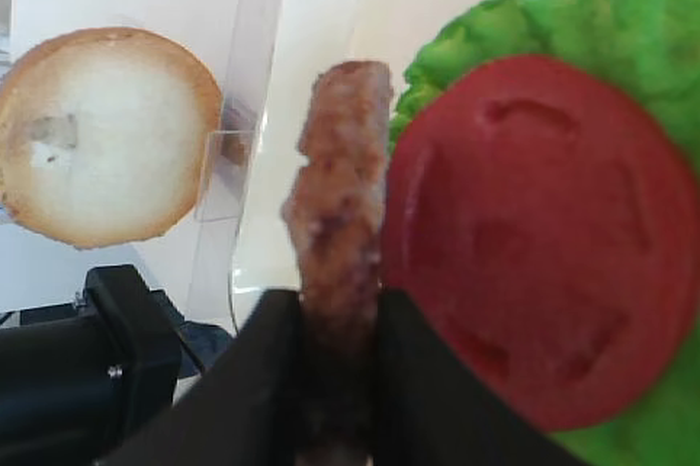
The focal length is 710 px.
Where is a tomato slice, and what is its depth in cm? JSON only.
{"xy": [545, 231], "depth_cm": 15.1}
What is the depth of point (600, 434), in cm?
14.9
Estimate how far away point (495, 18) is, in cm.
16.8
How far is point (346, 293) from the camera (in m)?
0.107
